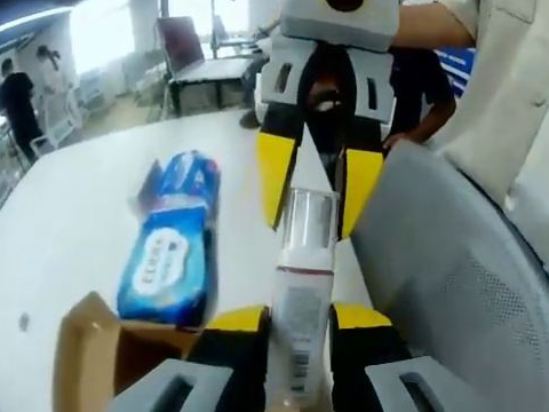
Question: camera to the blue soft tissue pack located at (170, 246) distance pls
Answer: 303 mm.

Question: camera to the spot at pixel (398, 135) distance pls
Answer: 804 mm.

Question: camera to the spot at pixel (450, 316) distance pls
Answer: 201 mm.

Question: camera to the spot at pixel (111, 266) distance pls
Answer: 320 mm.

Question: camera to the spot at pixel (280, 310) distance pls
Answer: 105 mm.

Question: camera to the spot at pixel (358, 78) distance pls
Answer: 129 mm.

